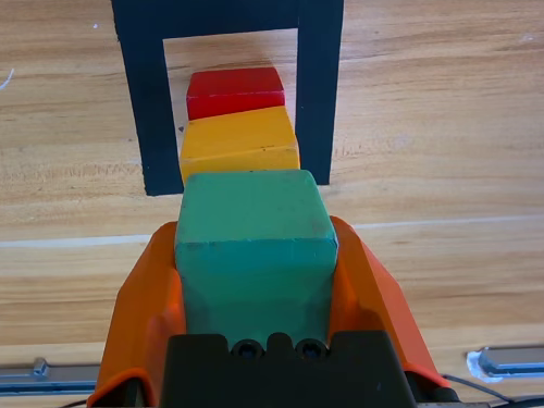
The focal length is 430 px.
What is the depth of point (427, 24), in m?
0.193
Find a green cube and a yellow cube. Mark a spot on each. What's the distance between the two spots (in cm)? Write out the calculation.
Green cube: at (252, 237), depth ~ 10.9 cm
Yellow cube: at (239, 141), depth ~ 14.9 cm
Difference across the image ~ 3.1 cm
Depth difference = 14.9 - 10.9 = 4.0 cm
Distance = sqrt(difference across the image**2 + depth difference**2) = sqrt(3.1**2 + 4.0**2) = 5.1 cm
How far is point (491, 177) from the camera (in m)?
0.235
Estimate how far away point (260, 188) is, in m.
0.127
